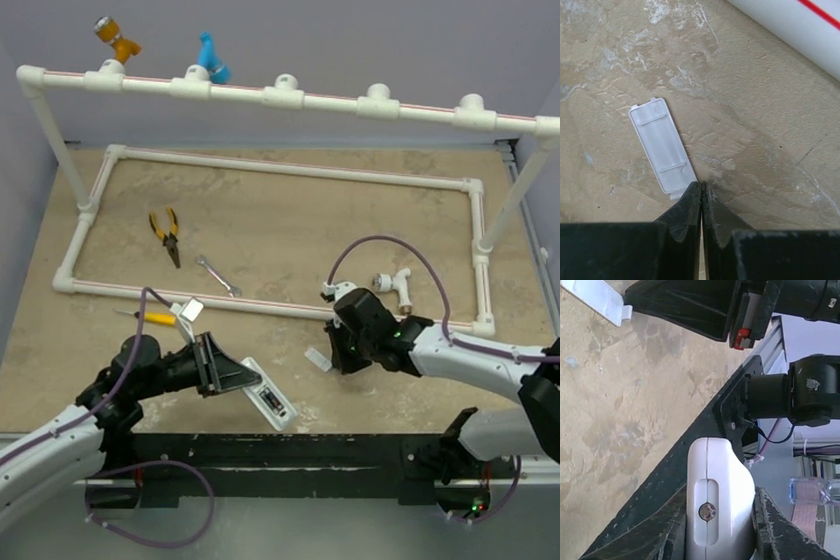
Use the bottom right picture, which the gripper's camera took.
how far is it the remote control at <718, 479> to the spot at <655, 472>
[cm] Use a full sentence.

The real-world distance between the remote control at <718, 479> and the spot at <655, 472> is approximately 21.3 centimetres.

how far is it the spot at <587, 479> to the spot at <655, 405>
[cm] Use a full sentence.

The real-world distance between the spot at <587, 479> and the spot at <655, 405> is approximately 9.7 centimetres.

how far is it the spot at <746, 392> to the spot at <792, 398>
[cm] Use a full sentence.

The real-world distance between the spot at <746, 392> and the spot at <792, 398> is approximately 6.5 centimetres.

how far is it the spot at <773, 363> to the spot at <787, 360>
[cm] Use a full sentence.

The real-world distance between the spot at <773, 363> and the spot at <787, 360> is approximately 10.7 centimetres.

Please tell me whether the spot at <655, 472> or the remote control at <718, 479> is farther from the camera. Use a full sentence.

Of the spot at <655, 472> and the remote control at <718, 479>, the one farther from the camera is the spot at <655, 472>.

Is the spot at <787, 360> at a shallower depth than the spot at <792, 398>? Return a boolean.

False

